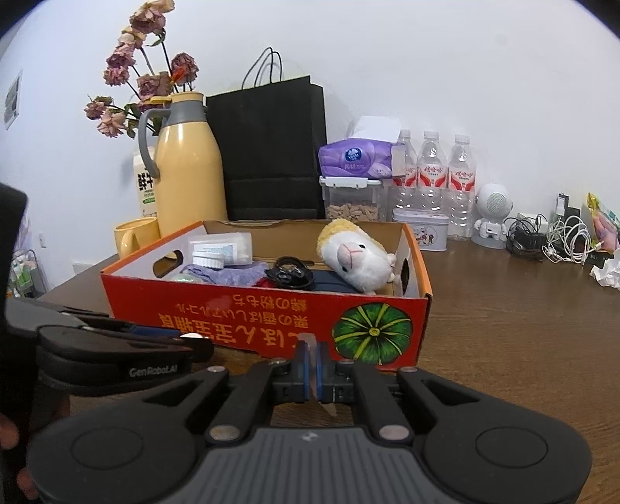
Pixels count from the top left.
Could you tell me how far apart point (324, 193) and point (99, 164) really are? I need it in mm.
approx. 874 mm
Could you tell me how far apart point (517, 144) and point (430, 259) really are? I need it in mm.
approx. 368 mm
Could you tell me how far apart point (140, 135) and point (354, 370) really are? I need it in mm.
approx. 493 mm
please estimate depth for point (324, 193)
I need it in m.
approx. 0.513 m
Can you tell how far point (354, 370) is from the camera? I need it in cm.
approx. 9.5 cm
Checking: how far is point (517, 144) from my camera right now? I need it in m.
approx. 0.463 m
